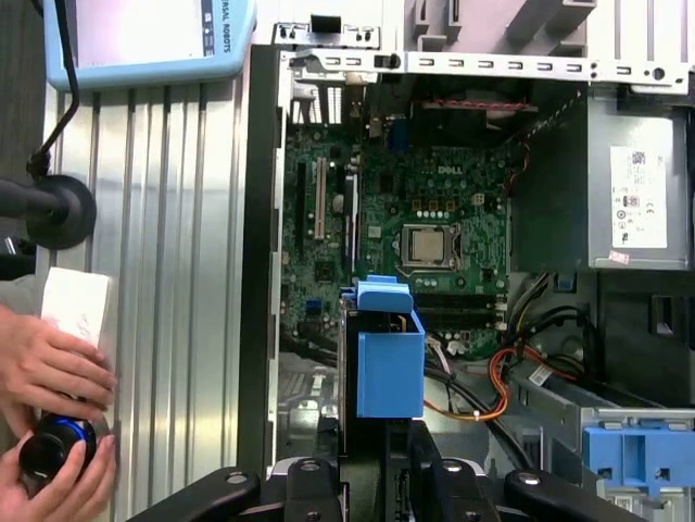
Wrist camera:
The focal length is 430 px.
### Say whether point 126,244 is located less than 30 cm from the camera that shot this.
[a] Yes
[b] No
b

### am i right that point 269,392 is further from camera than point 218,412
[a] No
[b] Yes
a

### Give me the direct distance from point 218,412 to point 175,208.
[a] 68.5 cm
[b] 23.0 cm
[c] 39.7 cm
b

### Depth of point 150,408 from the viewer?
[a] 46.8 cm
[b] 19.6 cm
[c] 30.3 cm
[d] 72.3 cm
a

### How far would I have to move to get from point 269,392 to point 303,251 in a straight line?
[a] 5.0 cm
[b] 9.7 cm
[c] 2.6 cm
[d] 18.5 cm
d

